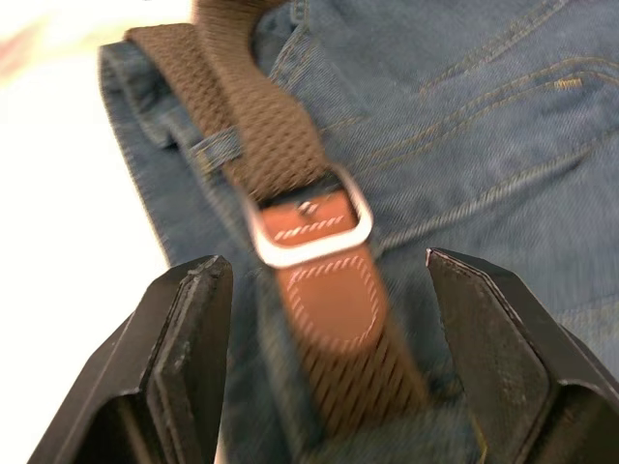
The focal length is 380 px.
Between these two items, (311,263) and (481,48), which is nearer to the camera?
(311,263)

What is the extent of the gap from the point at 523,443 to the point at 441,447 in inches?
1.40

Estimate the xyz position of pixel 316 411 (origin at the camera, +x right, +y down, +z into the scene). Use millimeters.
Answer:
(2, 48, 100)

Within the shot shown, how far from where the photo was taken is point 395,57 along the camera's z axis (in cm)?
17.9

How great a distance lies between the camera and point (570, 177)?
0.464 feet

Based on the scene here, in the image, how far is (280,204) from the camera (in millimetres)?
120

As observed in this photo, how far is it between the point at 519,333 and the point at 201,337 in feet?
0.18

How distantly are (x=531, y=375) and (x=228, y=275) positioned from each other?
64 mm

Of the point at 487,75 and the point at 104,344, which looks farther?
the point at 487,75

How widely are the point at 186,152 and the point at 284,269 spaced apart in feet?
0.20

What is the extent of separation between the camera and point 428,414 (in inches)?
3.65

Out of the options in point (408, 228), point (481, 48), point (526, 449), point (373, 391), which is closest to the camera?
point (526, 449)

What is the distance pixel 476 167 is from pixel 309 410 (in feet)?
0.35

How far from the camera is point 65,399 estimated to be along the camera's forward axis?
0.186ft

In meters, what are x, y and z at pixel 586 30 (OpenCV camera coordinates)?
(0.132, -0.095, 0.179)

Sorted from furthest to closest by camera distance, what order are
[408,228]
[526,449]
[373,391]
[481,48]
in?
[481,48]
[408,228]
[373,391]
[526,449]

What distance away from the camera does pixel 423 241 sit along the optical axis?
13.3 centimetres

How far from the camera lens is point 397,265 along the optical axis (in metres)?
0.13

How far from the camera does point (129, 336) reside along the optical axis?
62mm

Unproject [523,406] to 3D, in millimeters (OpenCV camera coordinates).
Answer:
(36, 29, 62)

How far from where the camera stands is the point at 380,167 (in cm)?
14.7

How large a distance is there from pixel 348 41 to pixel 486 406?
0.536ft

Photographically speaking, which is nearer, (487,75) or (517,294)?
(517,294)
